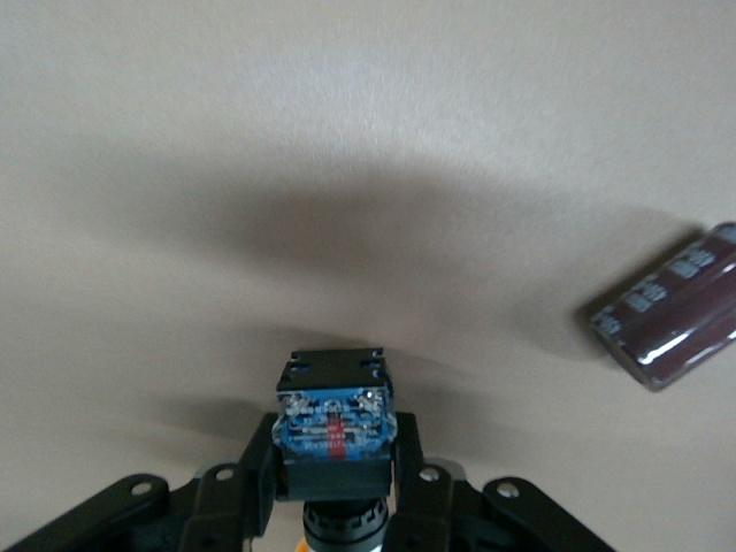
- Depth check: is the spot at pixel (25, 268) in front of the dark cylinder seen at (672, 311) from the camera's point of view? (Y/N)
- N
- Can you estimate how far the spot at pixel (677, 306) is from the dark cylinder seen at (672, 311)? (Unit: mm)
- approx. 2 millimeters
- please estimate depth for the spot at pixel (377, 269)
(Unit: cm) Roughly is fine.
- approx. 15 centimeters
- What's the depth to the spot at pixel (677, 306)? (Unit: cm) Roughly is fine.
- approx. 13 centimeters
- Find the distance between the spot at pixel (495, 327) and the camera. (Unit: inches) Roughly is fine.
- approx. 6 inches
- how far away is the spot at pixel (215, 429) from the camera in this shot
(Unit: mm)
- approx. 167 millimeters
